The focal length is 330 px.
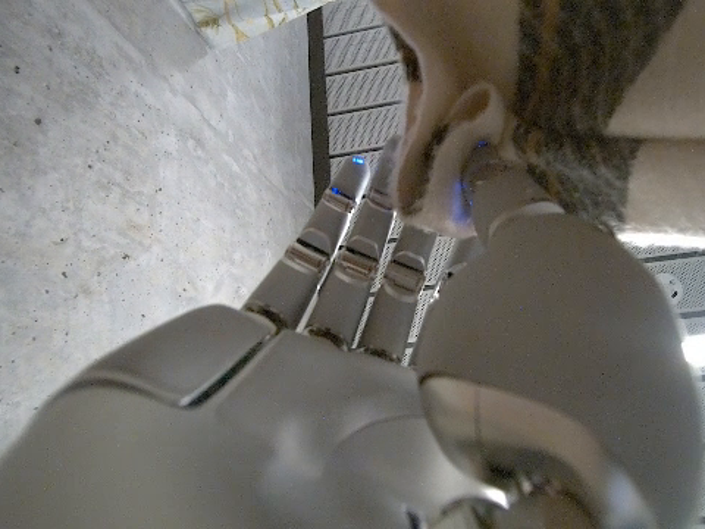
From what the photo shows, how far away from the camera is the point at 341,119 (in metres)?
1.53

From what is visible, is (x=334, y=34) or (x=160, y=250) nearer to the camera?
(x=160, y=250)

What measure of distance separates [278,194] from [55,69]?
0.64 meters

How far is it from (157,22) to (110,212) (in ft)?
1.31

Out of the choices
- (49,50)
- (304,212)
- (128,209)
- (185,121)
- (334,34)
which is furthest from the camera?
(334,34)

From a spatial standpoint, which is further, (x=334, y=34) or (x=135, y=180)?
(x=334, y=34)

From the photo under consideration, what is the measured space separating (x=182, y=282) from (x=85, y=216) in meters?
0.20

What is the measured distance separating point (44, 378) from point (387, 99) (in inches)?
55.40

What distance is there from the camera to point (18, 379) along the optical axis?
0.45 m

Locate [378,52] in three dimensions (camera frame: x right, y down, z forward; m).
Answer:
(0.129, -0.898, 1.524)

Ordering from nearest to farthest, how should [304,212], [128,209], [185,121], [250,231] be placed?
[128,209] → [185,121] → [250,231] → [304,212]

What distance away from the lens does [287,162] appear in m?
1.25

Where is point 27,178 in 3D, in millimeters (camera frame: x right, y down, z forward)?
(-401, -98, 483)

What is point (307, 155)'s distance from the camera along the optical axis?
1459 millimetres

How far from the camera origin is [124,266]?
1.957 feet

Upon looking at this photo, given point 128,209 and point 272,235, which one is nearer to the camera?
point 128,209

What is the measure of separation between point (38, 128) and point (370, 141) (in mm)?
1138

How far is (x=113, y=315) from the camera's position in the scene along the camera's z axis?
0.57 metres

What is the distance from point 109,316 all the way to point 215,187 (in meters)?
0.37

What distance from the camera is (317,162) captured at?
151.2 centimetres

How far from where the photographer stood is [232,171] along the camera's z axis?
92.0 centimetres

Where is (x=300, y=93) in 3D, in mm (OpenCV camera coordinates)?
(-208, -673, 1467)

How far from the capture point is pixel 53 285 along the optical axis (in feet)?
1.63
